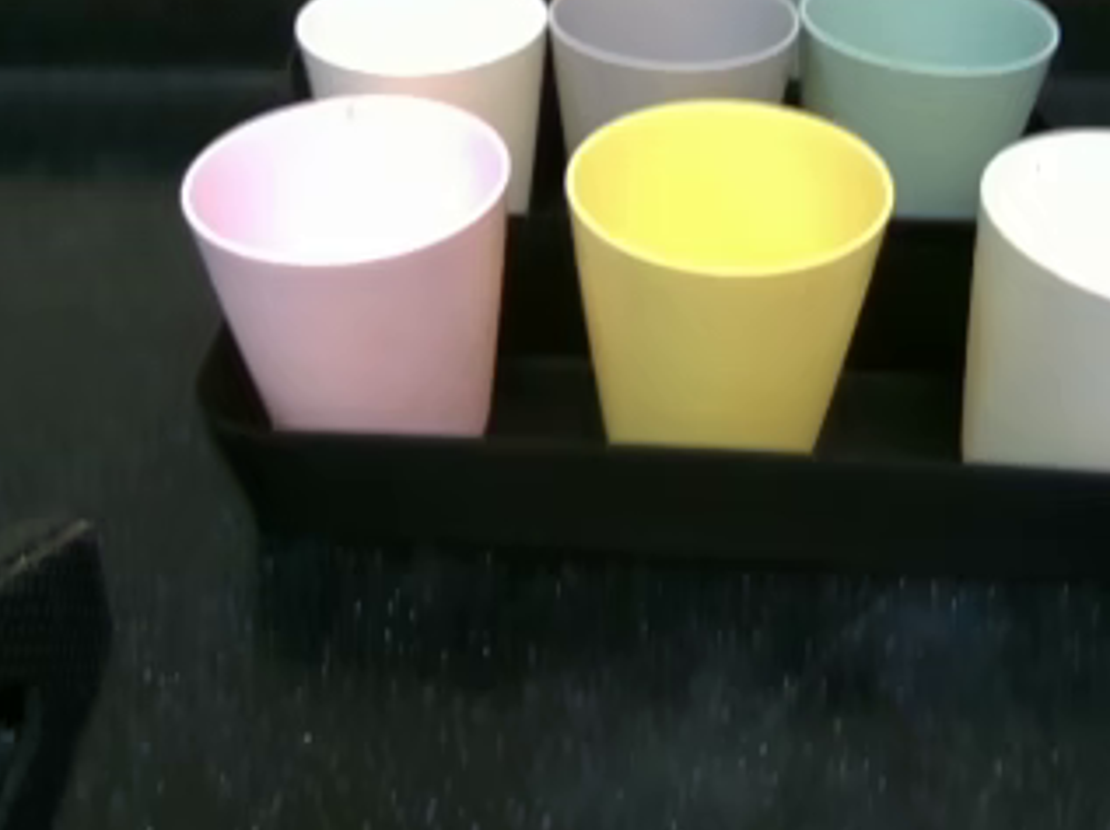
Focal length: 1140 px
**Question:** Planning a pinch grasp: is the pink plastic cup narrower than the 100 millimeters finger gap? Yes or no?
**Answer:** yes

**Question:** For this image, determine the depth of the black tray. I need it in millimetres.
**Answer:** about 269 millimeters

